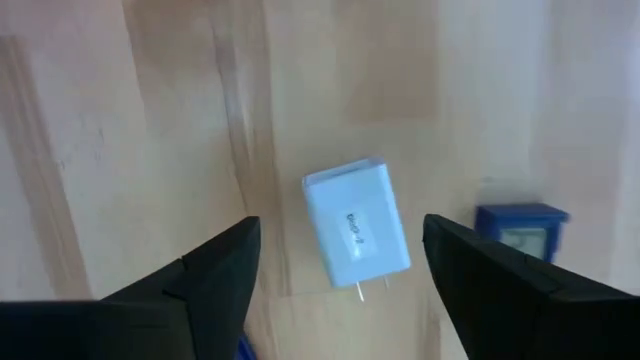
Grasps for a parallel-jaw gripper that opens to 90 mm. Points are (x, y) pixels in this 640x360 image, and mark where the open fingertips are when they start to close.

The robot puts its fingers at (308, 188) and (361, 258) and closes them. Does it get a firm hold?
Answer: No

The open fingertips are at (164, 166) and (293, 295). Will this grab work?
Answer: No

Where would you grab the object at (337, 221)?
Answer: [[292, 231], [413, 197]]

